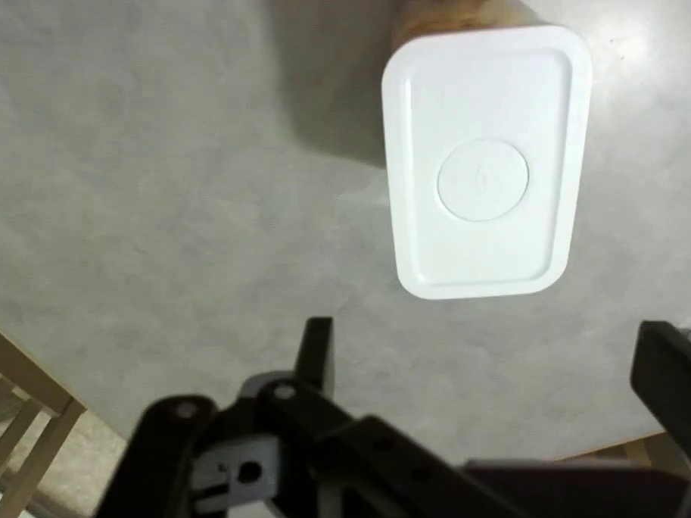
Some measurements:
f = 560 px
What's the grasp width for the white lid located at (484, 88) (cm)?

10.5 cm

